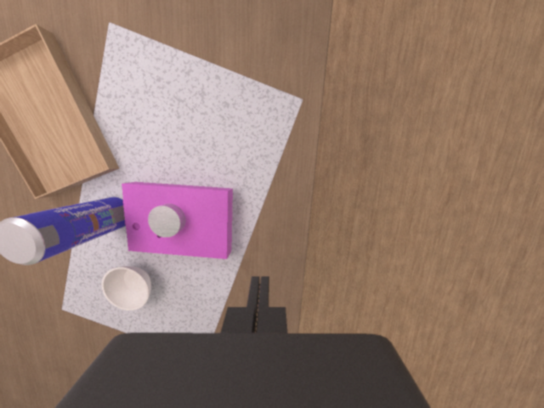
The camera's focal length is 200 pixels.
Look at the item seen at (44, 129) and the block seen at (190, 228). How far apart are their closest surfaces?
approximately 31 mm
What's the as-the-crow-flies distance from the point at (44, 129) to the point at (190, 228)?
approximately 278 mm
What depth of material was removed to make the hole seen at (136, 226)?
approximately 5 mm
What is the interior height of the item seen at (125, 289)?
approximately 26 mm
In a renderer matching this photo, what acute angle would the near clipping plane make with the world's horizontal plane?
approximately 12 degrees
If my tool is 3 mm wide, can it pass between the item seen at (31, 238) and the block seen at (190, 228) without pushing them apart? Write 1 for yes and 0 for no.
1
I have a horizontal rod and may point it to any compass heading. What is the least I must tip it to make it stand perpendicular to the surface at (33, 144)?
approximately 90 degrees
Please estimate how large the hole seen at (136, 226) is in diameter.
approximately 13 mm
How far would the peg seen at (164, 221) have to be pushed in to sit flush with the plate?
approximately 17 mm
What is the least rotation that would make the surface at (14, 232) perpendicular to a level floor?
approximately 90 degrees
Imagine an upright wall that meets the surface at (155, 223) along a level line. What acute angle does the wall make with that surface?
approximately 90 degrees
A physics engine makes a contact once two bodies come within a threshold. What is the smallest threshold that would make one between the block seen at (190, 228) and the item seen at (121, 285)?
approximately 29 mm
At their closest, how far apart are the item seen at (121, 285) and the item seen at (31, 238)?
approximately 59 mm
